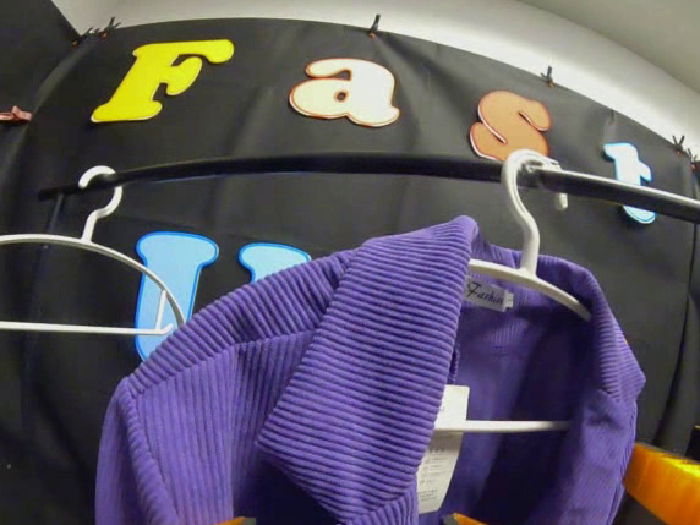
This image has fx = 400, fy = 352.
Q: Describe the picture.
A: A purple ribbed jacket hangs from a black rail beside an empty white hanger, with colourful cutout letters on a black cloth behind them.
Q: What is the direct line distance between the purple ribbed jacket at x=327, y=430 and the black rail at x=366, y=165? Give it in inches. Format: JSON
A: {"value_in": 7.8}
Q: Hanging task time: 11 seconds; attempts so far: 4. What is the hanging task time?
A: The hanging task time is 11 seconds.
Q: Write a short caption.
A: A corduroy-like jacket on a clothes rail in front of bright letters.
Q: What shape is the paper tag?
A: The tag is a rectangle.
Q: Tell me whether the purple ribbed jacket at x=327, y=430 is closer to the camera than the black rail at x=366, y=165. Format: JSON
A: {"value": true}
